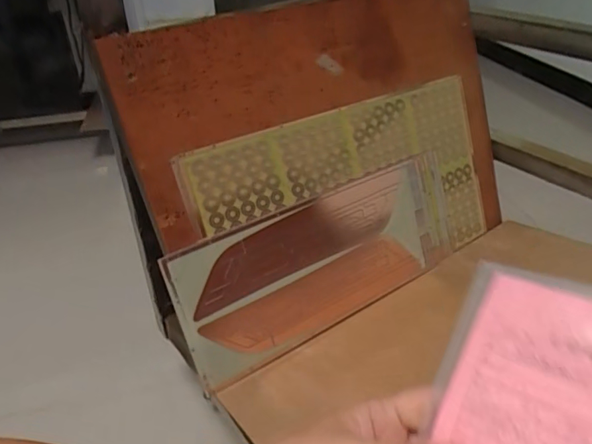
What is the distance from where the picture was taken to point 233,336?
0.60m

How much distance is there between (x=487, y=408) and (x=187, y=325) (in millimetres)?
409

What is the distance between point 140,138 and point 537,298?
43.9 cm

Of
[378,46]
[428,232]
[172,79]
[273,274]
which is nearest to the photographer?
[172,79]

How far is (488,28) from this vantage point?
0.80 m

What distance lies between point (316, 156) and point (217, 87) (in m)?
0.17

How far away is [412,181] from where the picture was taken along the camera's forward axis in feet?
2.50

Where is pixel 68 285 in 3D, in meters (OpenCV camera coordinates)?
(-0.787, 0.219, 1.653)

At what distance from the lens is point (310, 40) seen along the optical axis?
654 millimetres

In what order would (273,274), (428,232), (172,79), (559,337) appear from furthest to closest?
1. (428,232)
2. (273,274)
3. (172,79)
4. (559,337)

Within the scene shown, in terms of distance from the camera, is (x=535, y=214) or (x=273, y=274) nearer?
(x=273, y=274)

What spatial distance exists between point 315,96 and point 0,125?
144.5cm

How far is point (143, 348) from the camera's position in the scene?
1.64 m

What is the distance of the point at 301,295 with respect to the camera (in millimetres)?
661

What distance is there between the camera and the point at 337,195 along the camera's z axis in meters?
0.69

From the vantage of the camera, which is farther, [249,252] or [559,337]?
[249,252]

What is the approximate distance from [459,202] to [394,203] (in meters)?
0.17

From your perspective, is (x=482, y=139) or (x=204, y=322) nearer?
(x=204, y=322)

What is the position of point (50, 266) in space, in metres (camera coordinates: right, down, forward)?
(-0.848, 0.155, 1.651)

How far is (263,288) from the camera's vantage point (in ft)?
2.05

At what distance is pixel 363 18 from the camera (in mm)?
707

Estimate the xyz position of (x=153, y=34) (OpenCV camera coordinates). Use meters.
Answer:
(-0.160, -0.210, 0.536)

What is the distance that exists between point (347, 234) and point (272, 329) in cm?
17.6
